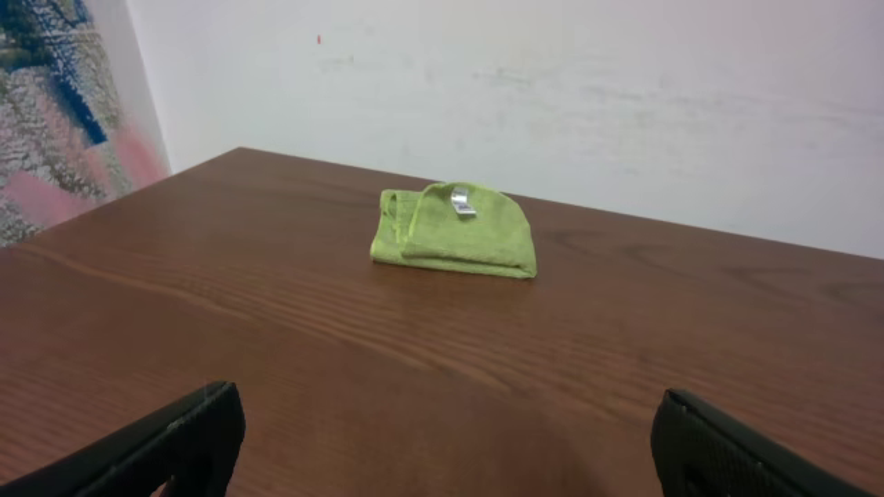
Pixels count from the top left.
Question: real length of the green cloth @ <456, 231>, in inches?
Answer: 6.4 inches

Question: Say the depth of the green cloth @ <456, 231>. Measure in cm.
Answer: 47.0 centimeters

